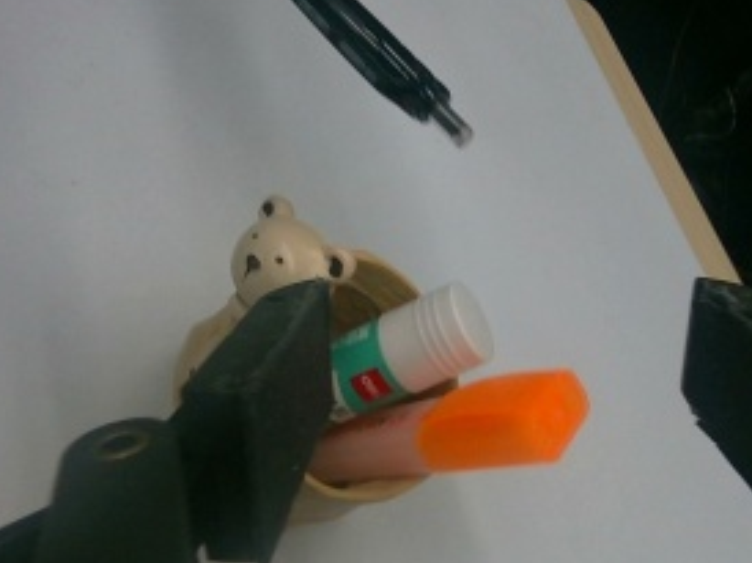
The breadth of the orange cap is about 2.1cm.
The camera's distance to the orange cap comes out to 14.1cm.
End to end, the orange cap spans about 4.3cm.
